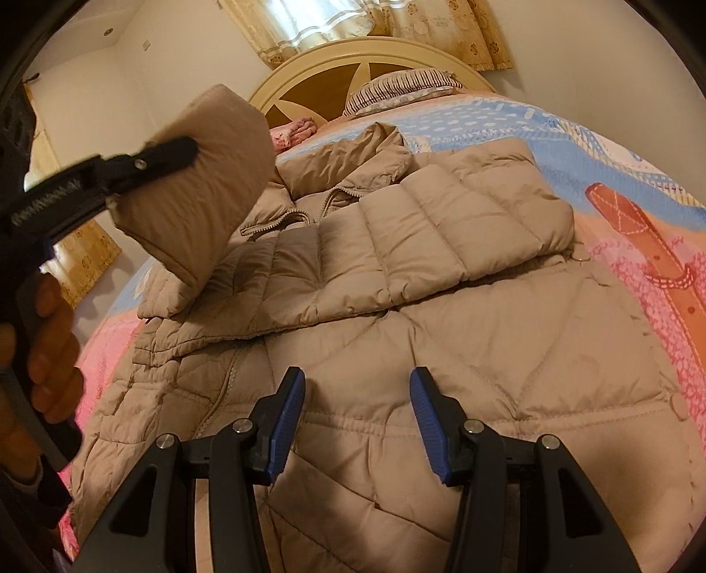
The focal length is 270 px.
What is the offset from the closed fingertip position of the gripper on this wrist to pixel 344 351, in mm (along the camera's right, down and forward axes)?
(-8, -10, 19)

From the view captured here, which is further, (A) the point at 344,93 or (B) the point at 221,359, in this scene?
(A) the point at 344,93

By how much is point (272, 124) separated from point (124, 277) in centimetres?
149.2

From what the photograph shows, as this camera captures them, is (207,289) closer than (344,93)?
Yes

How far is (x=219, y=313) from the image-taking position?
0.672 ft

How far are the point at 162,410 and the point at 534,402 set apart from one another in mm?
226

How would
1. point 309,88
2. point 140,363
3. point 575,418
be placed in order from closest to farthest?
point 575,418, point 140,363, point 309,88

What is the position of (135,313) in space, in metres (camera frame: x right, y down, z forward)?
(-0.513, 0.025, 0.472)

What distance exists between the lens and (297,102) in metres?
1.365

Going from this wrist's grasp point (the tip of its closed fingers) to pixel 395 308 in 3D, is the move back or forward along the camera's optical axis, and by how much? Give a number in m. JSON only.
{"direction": "forward", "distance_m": 0.035}

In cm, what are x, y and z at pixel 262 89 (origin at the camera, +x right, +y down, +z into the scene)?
(-62.8, -142.7, 130.5)

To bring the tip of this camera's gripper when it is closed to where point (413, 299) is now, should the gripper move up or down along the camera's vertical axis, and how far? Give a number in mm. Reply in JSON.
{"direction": "up", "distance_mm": 39}

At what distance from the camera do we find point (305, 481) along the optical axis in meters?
0.099

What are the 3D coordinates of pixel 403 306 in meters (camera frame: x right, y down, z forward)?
(0.028, 0.002, 0.159)

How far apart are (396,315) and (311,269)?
92 mm

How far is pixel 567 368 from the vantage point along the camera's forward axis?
78 mm

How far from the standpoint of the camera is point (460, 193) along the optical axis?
18.9cm

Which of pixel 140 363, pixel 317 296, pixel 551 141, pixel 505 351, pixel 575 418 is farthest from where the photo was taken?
pixel 551 141

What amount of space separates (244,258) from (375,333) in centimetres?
17.1

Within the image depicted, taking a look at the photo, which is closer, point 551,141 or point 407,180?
point 407,180

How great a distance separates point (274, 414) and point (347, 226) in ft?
0.650

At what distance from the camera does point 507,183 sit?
167 millimetres

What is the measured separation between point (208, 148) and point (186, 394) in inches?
6.87

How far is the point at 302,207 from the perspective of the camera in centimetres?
36.8

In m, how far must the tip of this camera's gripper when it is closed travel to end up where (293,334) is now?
0.065

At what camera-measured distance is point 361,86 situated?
1.251m

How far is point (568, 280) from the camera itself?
10.7 cm
